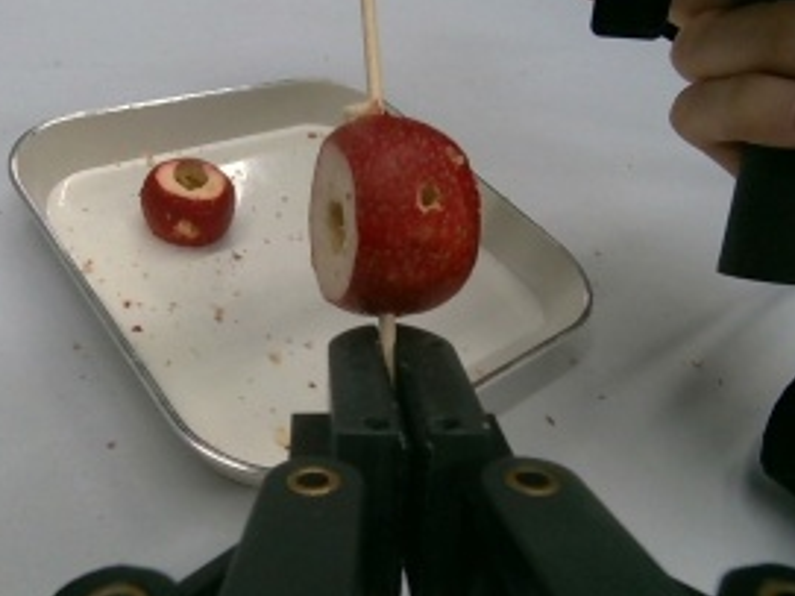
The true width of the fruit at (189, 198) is 1 in.
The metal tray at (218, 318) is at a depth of 7 in.
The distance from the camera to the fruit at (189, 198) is 8 in.
